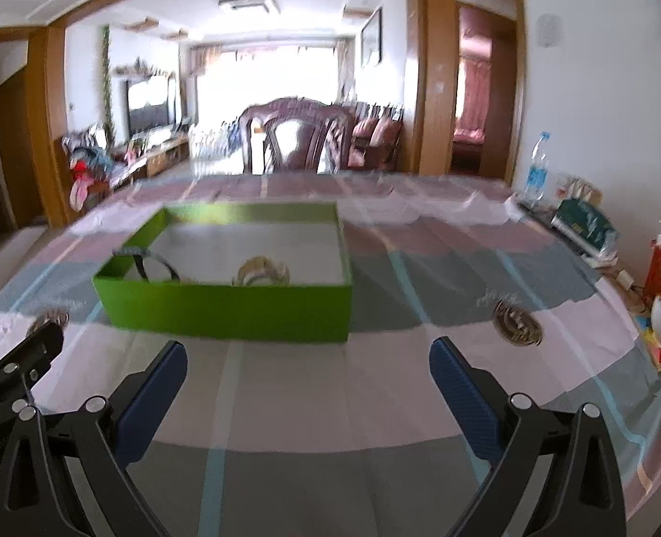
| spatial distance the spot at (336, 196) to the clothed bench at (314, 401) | 51.2 cm |
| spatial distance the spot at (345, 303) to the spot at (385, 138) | 261.8 cm |
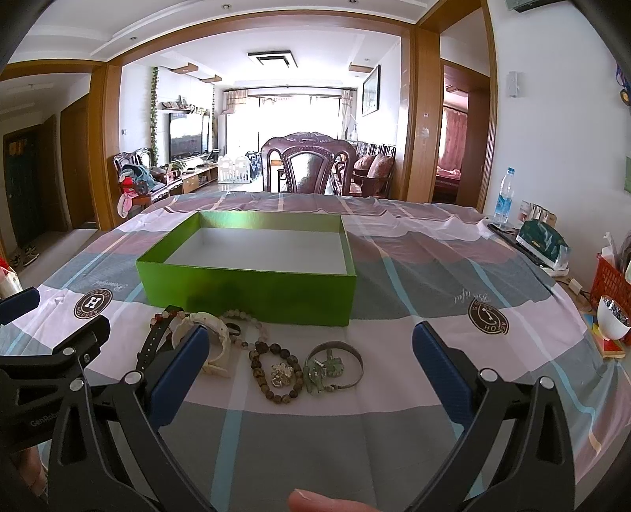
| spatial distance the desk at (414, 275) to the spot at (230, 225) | 34.7 cm |
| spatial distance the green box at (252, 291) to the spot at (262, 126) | 598.5 cm |
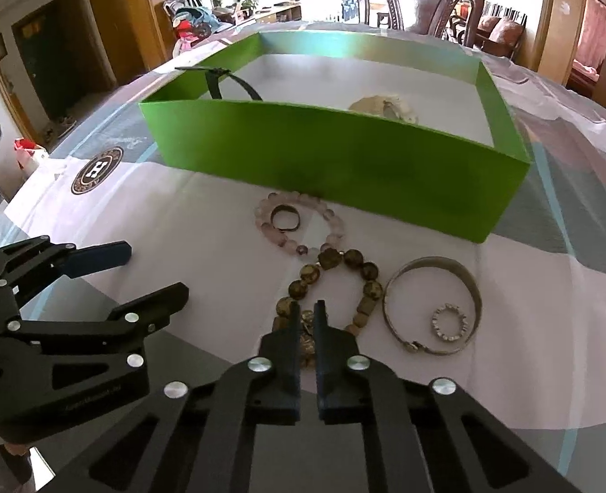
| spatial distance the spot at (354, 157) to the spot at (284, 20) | 477.0 cm |
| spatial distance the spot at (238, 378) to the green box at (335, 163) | 13.0 cm |
